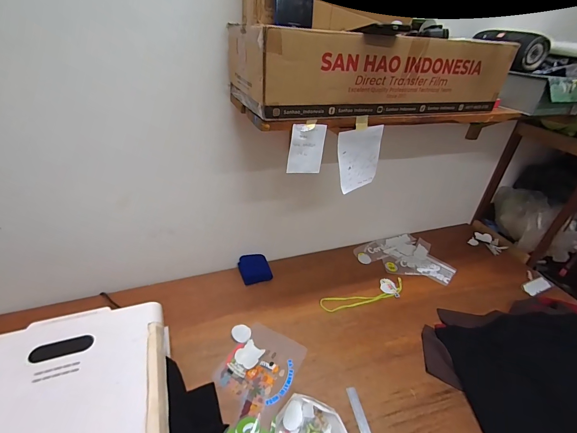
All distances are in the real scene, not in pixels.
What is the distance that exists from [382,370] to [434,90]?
2.476 feet

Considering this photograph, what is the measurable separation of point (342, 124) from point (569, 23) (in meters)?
2.02

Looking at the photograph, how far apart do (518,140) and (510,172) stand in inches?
7.01

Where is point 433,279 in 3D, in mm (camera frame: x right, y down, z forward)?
(583, 252, 1210)

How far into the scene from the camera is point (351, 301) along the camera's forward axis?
1.08 m

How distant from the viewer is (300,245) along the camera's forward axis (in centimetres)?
121.6

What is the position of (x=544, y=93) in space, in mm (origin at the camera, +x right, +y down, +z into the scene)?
(649, -312, 764)

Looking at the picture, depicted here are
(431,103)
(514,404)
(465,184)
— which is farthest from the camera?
(465,184)

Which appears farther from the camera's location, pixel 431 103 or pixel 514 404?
pixel 514 404

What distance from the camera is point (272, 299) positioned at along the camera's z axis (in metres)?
1.08

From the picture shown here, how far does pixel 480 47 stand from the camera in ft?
2.19

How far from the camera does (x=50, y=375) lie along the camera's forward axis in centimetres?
63.3

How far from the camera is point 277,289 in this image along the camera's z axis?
1.11 metres

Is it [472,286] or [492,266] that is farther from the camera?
[492,266]

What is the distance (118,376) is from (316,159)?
0.63 metres

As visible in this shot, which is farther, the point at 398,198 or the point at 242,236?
the point at 398,198

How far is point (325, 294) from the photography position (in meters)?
1.09

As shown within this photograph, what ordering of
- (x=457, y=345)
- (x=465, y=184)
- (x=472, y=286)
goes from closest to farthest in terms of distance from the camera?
1. (x=457, y=345)
2. (x=472, y=286)
3. (x=465, y=184)

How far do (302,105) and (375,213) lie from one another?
2.891ft

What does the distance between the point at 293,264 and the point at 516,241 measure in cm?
102.0

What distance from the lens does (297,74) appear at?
55.9cm

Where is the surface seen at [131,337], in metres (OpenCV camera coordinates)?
(-0.371, 0.287, 0.712)

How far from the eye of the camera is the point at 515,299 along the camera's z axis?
3.709 ft
